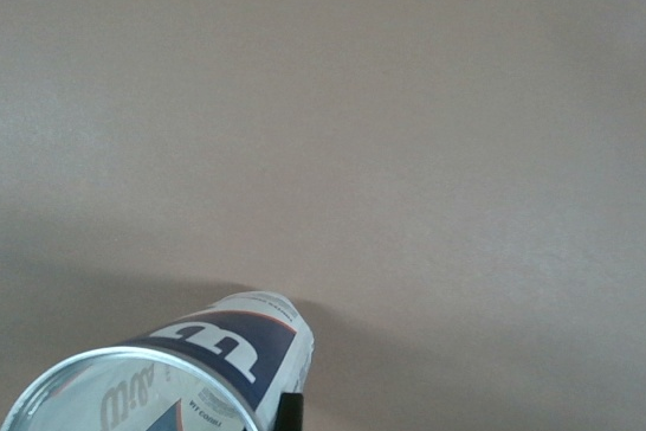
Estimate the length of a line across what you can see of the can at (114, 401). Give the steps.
Physical span ≈ 7.6 cm
Opposite edges: (23, 393), (274, 417)
Span in the image = √((274 - 23)² + (417 - 393)²) = 252 px
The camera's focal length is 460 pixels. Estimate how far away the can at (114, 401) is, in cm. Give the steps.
Distance = focal length · physical span / span in the image = 460 · 7.6 / 252 = 13.9 cm
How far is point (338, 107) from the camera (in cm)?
34.6
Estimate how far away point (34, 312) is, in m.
0.34
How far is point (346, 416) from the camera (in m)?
0.36
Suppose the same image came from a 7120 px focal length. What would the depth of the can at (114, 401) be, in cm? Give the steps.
Distance = focal length · physical span / span in the image = 7120 · 7.6 / 252 = 214.7 cm
